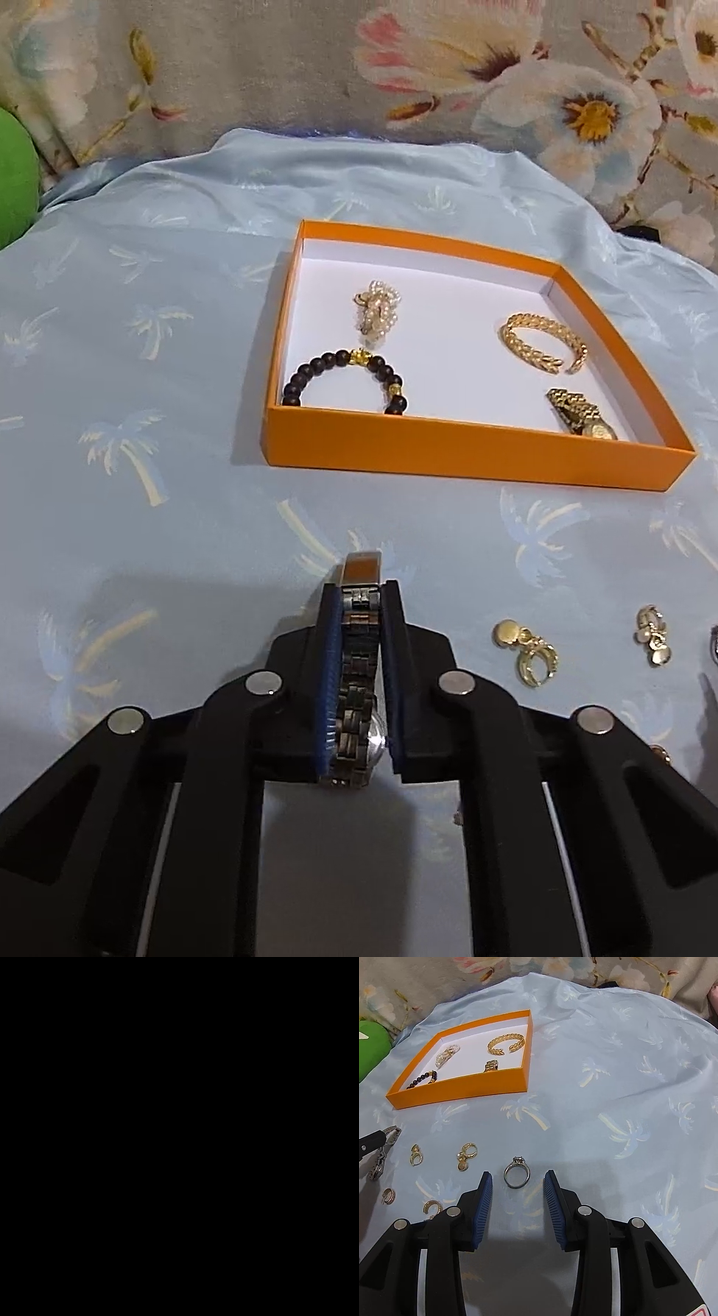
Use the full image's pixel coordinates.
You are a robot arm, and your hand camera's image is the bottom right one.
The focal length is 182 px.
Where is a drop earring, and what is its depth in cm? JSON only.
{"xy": [467, 1155], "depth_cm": 15.4}
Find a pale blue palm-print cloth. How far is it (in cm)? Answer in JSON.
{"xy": [620, 1088], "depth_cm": 16.7}
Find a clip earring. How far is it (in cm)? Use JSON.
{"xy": [416, 1154], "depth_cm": 16.9}
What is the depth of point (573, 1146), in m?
0.139
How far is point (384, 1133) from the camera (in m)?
0.173
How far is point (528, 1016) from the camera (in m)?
0.290
